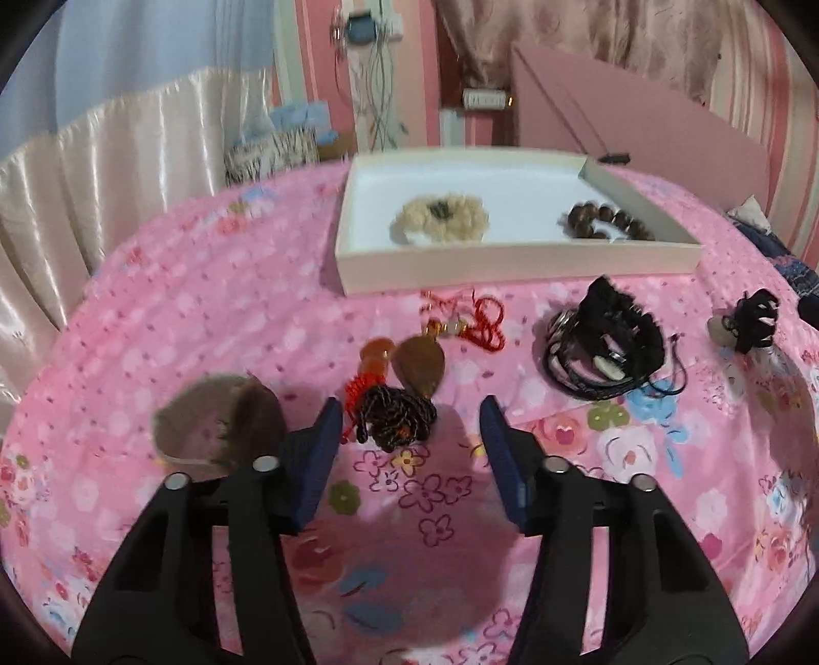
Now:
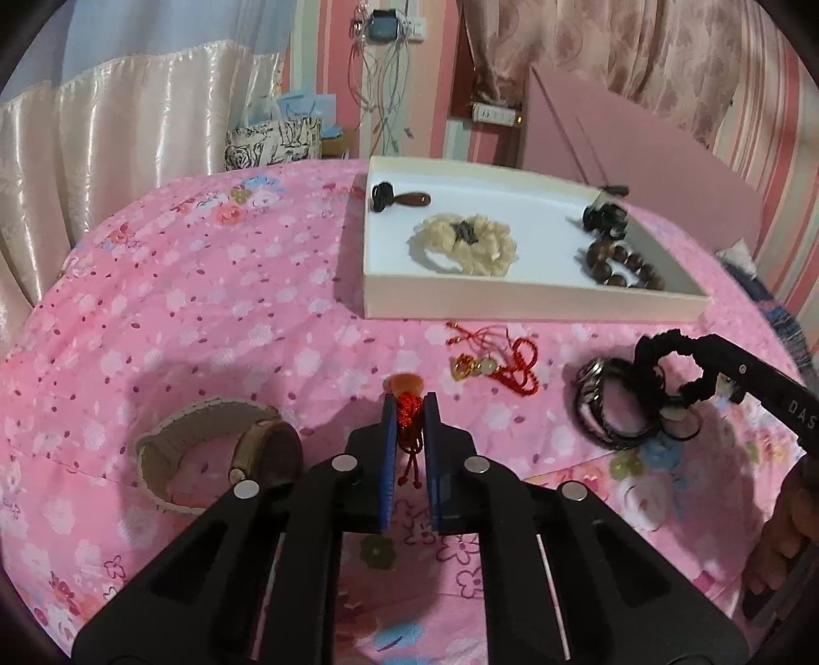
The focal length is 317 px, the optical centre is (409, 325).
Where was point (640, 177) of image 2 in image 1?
[640, 143]
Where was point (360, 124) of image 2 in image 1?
[355, 126]
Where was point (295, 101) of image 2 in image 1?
[287, 113]
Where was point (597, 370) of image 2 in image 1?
[563, 320]
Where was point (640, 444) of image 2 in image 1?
[622, 394]
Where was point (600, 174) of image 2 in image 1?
[599, 145]
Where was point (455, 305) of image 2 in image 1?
[425, 275]
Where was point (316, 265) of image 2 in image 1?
[305, 258]
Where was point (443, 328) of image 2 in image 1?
[418, 297]
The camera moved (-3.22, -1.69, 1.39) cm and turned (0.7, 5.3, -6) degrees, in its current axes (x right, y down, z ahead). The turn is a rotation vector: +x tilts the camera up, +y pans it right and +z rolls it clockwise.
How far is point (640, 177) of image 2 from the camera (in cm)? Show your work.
Same point in image 1: (640, 143)
Lens distortion: too large to triangulate
Depth by eye: about 89.8 cm
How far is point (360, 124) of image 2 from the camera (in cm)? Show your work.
Same point in image 1: (355, 126)
Lens distortion: too large to triangulate
Depth by eye: about 88.9 cm
